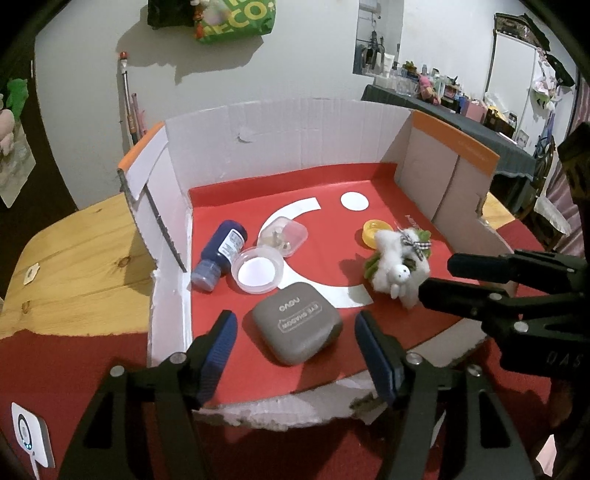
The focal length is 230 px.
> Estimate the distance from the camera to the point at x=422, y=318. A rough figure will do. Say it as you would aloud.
six inches
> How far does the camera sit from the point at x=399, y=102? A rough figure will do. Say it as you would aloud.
thirty-one inches
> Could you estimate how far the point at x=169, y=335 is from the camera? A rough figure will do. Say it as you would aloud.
four inches
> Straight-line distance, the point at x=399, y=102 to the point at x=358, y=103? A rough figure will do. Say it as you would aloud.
thirty-five inches
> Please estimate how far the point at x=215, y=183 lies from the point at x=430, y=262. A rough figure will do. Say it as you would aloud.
nine inches
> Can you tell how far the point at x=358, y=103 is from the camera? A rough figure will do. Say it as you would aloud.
eight inches
